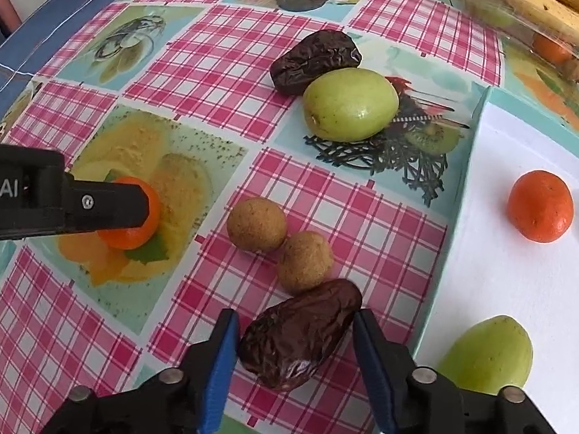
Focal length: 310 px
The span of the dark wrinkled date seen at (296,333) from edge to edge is 3 centimetres.
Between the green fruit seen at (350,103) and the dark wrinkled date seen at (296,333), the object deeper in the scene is the green fruit.
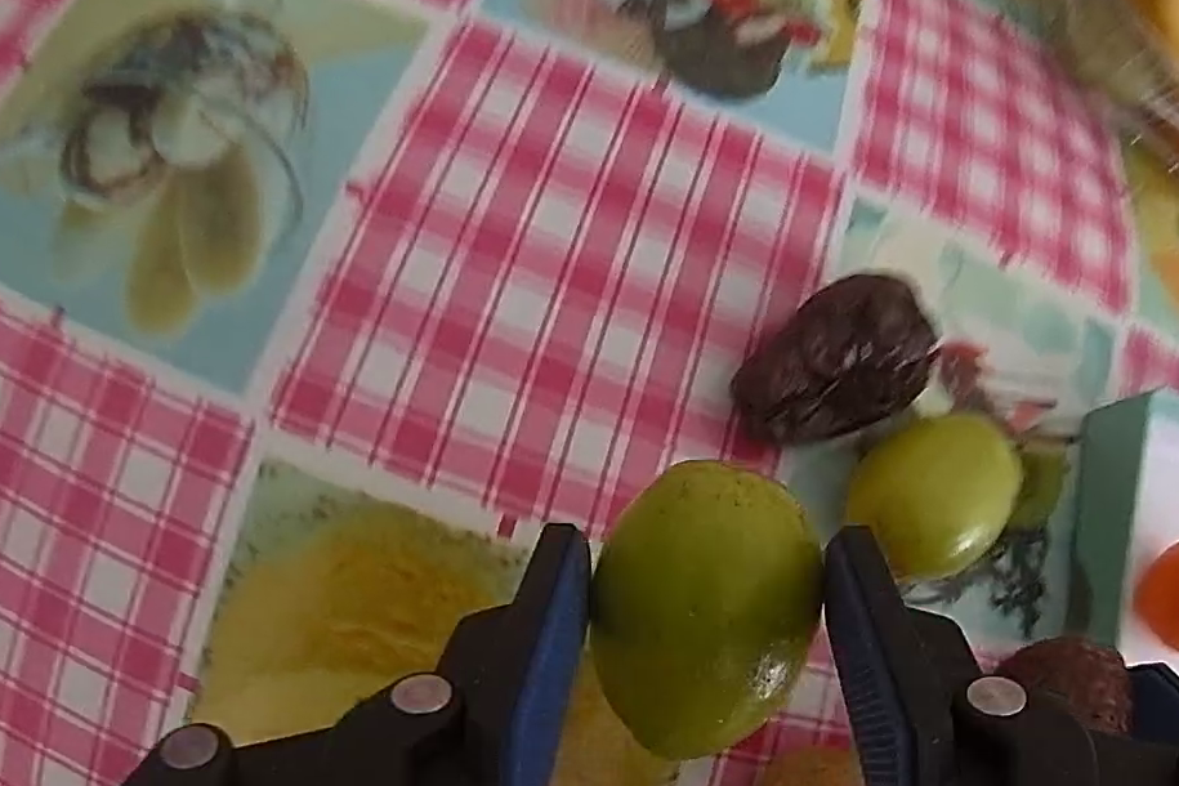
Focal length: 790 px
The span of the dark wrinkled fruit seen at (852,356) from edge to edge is 3 centimetres.
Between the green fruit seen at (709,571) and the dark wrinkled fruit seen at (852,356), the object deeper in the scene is the dark wrinkled fruit.
